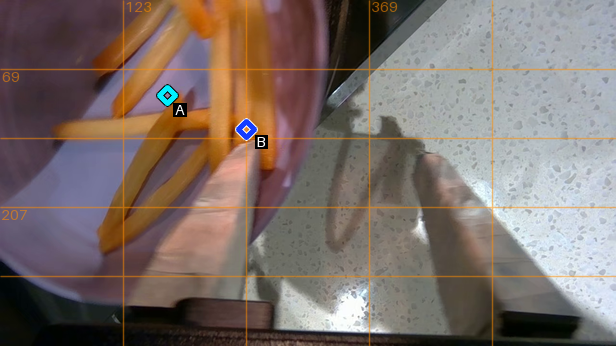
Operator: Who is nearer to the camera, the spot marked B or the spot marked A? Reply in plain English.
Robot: From the camera's viewpoint, the closer of the spot marked B and the spot marked A is the spot marked B.
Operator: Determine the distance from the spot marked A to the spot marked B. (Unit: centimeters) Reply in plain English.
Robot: Measured in 3D, the distance from the spot marked A to the spot marked B is 5.1 cm.
